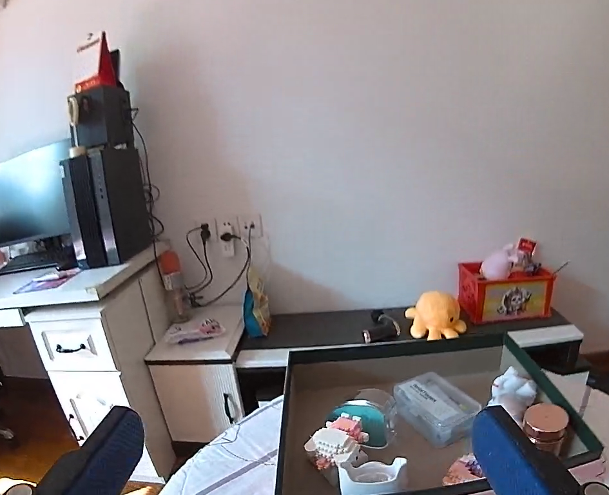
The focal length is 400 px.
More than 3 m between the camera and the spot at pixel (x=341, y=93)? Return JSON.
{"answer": false}
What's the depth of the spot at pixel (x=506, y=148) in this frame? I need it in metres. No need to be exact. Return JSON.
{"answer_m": 1.36}
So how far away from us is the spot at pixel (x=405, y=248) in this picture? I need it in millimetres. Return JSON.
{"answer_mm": 1460}
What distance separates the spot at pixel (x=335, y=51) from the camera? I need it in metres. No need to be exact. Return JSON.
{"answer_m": 1.32}
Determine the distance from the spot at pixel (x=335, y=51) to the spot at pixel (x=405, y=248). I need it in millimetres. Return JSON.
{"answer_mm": 776}
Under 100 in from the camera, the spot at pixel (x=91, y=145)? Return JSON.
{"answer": true}
